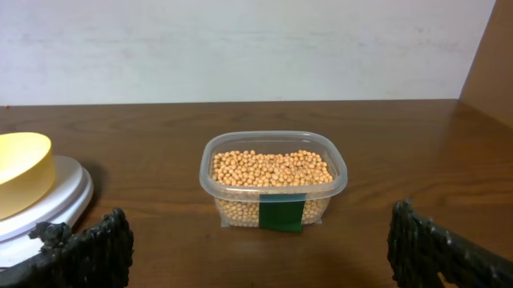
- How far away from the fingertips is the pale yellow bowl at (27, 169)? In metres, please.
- approx 0.277 m
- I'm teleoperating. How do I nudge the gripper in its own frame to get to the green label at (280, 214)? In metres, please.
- In the gripper frame, the offset from the fingertips to the green label at (280, 214) is 0.027 m right, 0.110 m down and 0.144 m forward.
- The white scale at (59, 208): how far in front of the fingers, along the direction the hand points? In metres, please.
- Estimated 0.153 m.
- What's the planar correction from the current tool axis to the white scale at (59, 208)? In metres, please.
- It's 0.214 m left and 0.112 m down in the gripper's frame.
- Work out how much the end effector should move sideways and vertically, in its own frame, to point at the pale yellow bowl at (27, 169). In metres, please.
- Go 0.226 m left and 0.059 m down.
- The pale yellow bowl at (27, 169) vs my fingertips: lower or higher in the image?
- In the image, the pale yellow bowl at (27, 169) appears higher than the fingertips.
